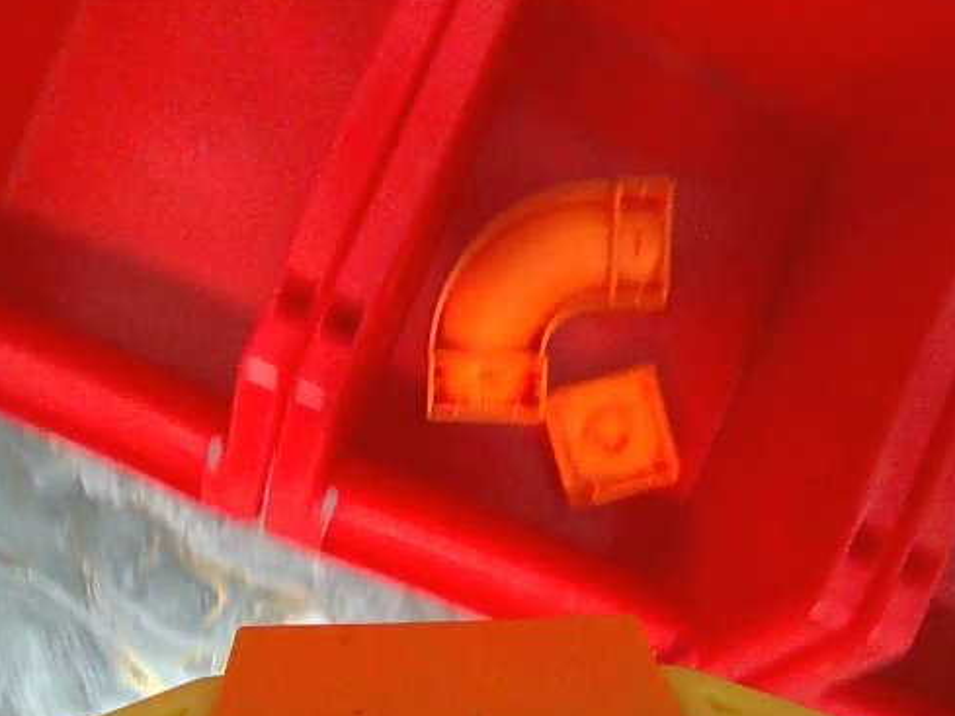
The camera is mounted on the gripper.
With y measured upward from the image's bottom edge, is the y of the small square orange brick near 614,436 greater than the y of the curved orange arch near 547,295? No.
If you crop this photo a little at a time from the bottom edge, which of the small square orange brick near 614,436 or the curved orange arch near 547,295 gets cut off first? The small square orange brick.
